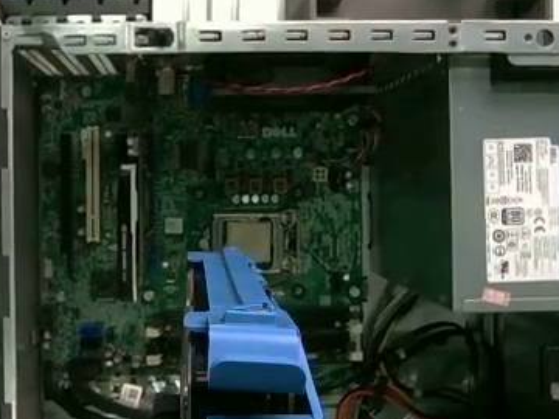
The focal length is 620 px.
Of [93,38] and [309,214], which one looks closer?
[93,38]

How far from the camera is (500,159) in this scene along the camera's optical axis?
0.347 metres

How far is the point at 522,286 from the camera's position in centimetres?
35.1

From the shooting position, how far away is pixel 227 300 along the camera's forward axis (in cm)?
15.3

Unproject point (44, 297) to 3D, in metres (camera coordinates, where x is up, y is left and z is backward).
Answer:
(-0.066, 0.176, -0.445)

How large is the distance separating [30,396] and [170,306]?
0.117 m

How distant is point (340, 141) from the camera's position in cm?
47.5

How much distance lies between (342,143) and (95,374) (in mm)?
253

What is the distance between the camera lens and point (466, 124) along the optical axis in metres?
0.343

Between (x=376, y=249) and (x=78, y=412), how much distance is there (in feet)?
0.800

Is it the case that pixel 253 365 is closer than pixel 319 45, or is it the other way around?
pixel 253 365

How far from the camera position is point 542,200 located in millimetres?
351

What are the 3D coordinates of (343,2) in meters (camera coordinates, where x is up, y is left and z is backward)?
(0.162, -0.050, -0.481)

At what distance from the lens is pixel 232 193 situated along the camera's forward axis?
462mm

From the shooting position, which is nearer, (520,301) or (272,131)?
(520,301)

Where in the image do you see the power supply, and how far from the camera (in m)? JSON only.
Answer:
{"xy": [519, 186], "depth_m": 0.349}

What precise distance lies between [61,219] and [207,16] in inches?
7.65

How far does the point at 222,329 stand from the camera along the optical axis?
12.4cm
